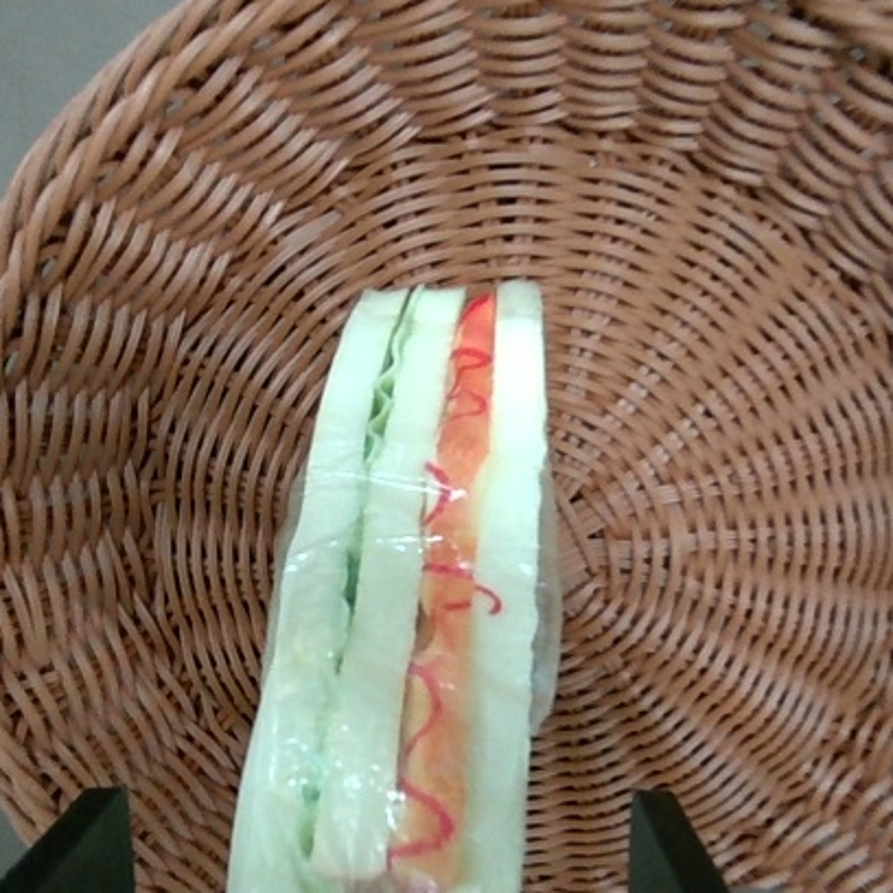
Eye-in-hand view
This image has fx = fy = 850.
<question>How far forward is the basket at column 837, row 434, measured from the fingertips along where the gripper points?</question>
<answer>2.9 in.</answer>
<question>Which horizontal and vertical shift centers the end effector on the sandwich at column 401, row 673?</question>
<answer>Right by 0.1 in and up by 1.1 in.</answer>
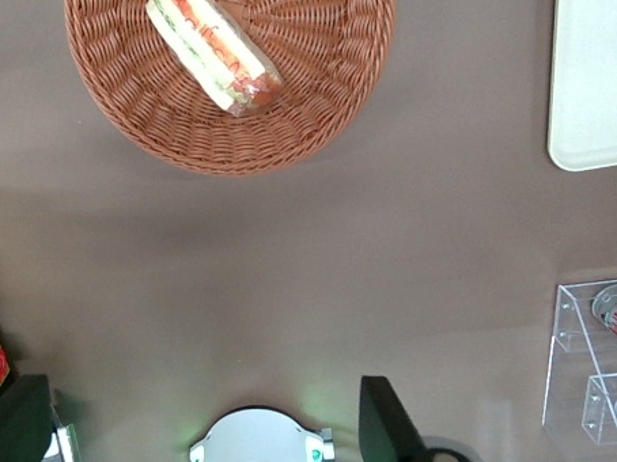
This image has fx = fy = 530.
<question>How far forward is the round reddish-brown wicker basket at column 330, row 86, measured from the fingertips along where the gripper points?</question>
<answer>14.8 in.</answer>
<question>Which horizontal and vertical shift centers the end effector on the round reddish-brown wicker basket?</question>
<answer>Right by 3.7 in and up by 4.6 in.</answer>
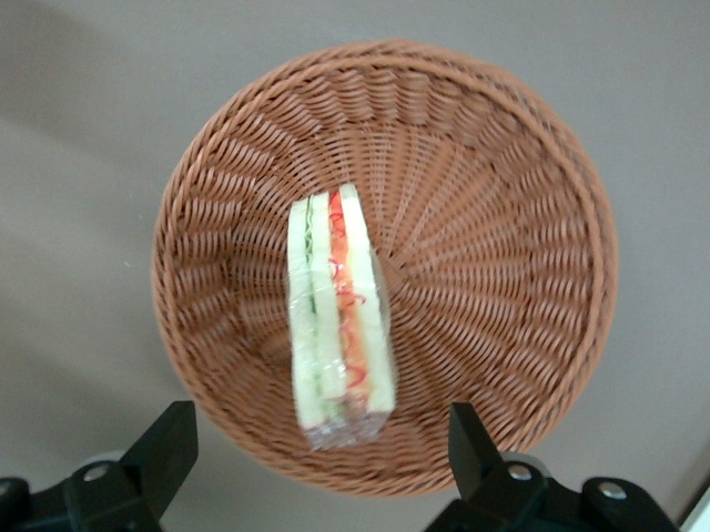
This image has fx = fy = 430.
<question>How far forward is the round reddish-brown basket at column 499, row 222, measured from the fingertips along where the gripper points?</question>
<answer>5.8 in.</answer>
<question>Which horizontal and vertical shift centers the end effector on the sandwich?</question>
<answer>Right by 0.1 in and up by 0.8 in.</answer>
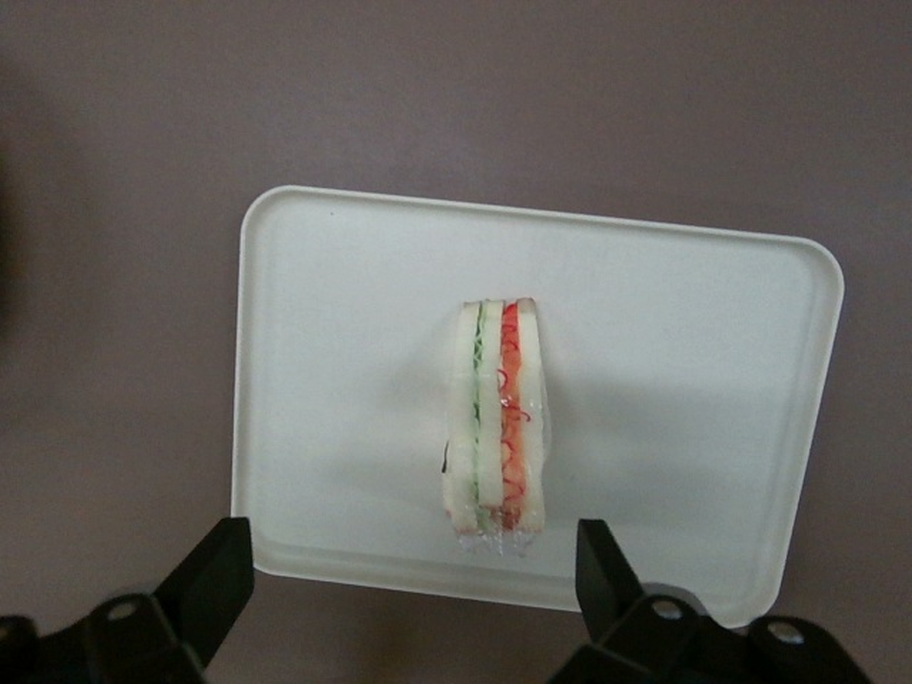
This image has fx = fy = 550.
<question>How far forward is the sandwich, measured from the fingertips along where the gripper points?</question>
<answer>5.4 in.</answer>
<question>Which horizontal and vertical shift centers the end effector on the tray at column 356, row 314?</question>
<answer>Left by 2.1 in and up by 1.6 in.</answer>
